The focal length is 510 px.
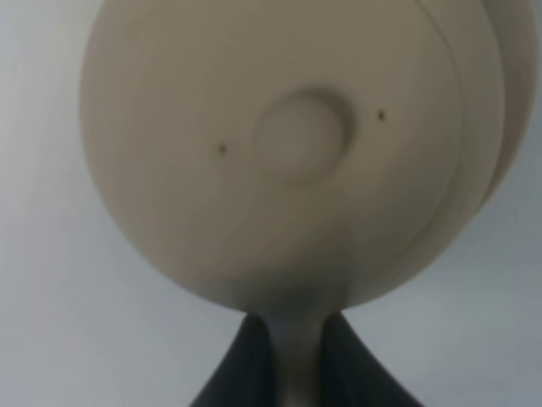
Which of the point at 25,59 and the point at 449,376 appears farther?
the point at 449,376

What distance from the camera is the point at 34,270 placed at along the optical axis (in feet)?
0.562

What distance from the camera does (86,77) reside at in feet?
0.498

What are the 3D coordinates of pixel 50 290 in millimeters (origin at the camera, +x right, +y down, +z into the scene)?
(-75, 29, 174)

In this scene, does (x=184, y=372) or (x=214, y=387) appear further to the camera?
(x=184, y=372)

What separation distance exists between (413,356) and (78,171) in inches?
5.84

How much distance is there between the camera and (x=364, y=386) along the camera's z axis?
84 mm

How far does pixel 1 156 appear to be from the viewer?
15.9 centimetres

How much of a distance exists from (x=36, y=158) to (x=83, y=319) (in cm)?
5.8

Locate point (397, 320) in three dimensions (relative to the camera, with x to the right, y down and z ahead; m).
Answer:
(0.050, 0.046, 0.206)

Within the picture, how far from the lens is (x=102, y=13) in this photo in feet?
0.485

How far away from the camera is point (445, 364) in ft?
0.715

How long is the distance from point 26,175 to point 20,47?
3.9 centimetres

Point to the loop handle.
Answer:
(293, 335)

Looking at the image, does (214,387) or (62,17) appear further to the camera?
(62,17)

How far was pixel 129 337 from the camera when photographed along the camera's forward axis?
18.6 cm

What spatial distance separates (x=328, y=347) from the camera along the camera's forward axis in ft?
0.320

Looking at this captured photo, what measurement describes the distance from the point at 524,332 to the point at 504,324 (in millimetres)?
12
